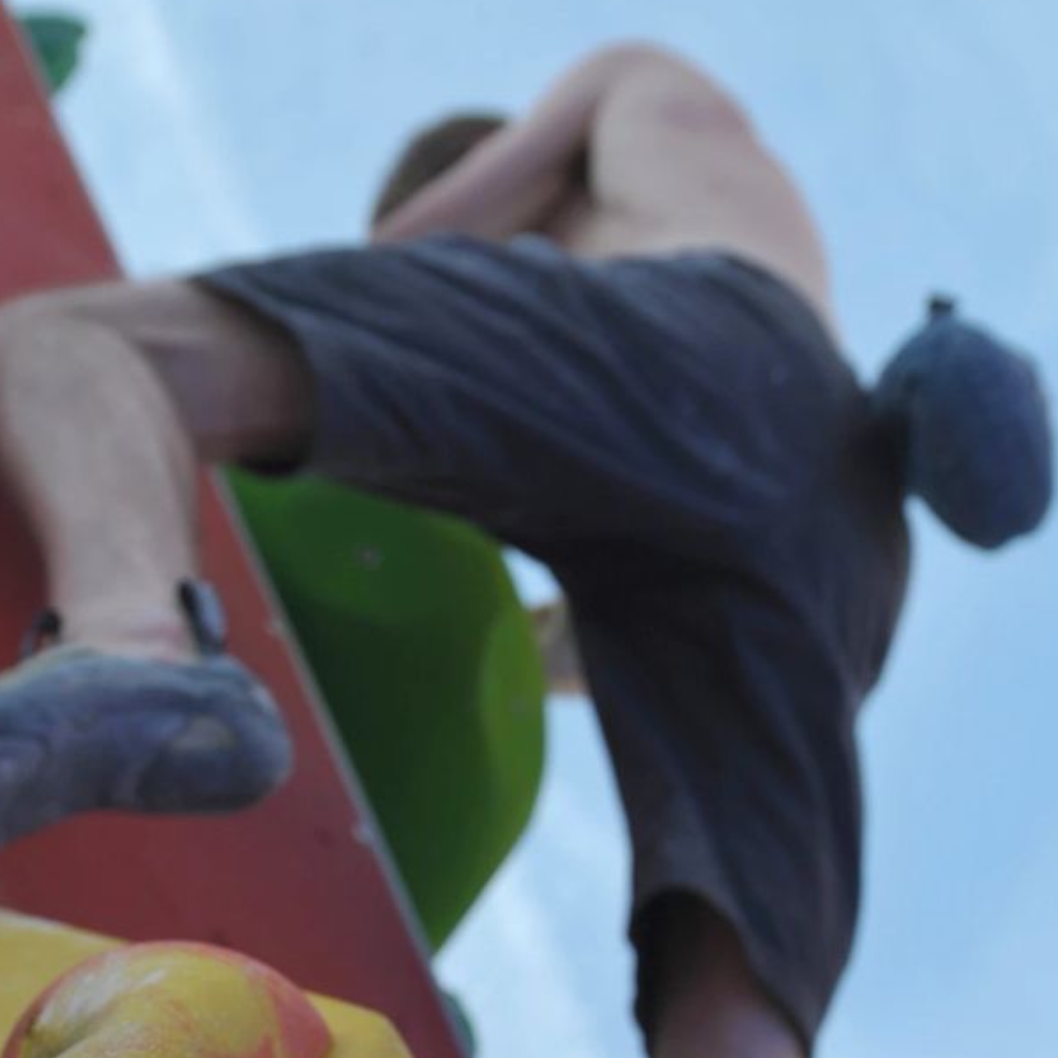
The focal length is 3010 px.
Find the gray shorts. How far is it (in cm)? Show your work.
Pixel: (647, 537)
Edges: (454, 235), (855, 924)
Span in pixels = √((855 - 454)² + (924 - 235)²) = 797 px
Actual span ≈ 48.3 cm
Distance = focal length · actual span / span in pixels = 3010 · 48.3 / 797 = 182.4 cm
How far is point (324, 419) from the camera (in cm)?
173.1
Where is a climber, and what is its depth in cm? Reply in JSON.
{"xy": [707, 675], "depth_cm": 188.2}
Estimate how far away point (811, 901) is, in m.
1.81
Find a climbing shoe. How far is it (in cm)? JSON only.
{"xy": [37, 767], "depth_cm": 138.0}
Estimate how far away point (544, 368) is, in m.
1.76
